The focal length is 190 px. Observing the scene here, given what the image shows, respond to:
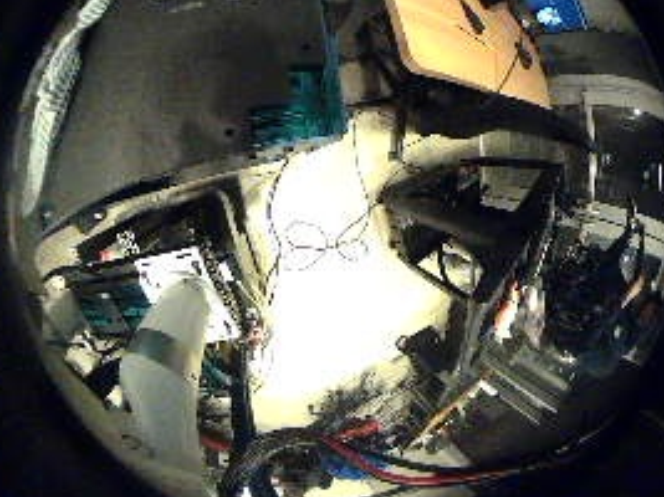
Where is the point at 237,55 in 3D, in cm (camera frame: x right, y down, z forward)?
(-11.0, -19.6, 11.7)

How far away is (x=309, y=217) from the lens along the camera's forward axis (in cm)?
106.1

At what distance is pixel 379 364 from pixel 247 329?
1.751m

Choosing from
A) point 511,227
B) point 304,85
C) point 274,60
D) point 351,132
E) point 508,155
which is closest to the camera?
point 274,60

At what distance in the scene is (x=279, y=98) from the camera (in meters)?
0.153

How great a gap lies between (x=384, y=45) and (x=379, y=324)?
219.1 cm

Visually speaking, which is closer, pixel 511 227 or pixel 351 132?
pixel 511 227

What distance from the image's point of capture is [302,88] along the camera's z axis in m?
0.162

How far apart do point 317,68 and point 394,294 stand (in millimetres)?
1629

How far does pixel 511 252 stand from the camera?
1.170ft

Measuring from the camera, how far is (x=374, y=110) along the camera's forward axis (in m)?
0.920

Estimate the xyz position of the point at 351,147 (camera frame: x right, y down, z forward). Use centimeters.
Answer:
(11.3, -58.3, 97.7)

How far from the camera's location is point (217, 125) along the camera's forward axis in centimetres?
14.7

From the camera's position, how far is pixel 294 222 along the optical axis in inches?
41.04

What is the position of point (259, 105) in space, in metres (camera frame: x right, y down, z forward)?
(-0.080, -0.145, 0.152)

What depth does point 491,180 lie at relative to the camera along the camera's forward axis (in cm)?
132.7

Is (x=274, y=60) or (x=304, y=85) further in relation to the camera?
(x=304, y=85)

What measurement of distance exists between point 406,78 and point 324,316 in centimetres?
149.3

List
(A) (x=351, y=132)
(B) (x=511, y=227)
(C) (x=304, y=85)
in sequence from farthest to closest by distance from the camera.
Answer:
(A) (x=351, y=132), (B) (x=511, y=227), (C) (x=304, y=85)

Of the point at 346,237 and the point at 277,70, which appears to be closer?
the point at 277,70

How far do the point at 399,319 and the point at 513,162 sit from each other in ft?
5.254

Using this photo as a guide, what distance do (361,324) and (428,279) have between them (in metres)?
0.828

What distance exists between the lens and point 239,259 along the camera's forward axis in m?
0.709
